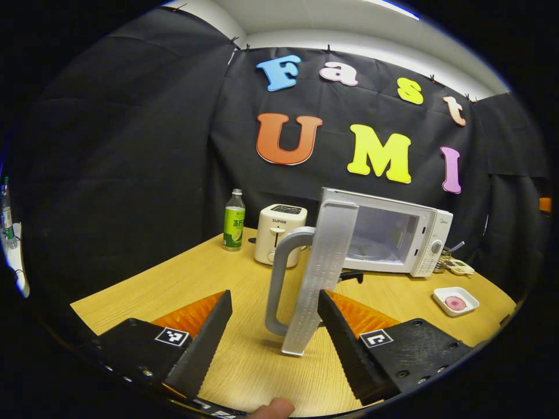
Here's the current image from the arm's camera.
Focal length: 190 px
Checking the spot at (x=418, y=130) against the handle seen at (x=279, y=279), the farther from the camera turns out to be the spot at (x=418, y=130).
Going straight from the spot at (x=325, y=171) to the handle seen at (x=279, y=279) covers 0.72 meters.
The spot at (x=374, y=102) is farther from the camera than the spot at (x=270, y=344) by 0.55 meters.
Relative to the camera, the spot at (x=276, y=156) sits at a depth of 0.82 meters.
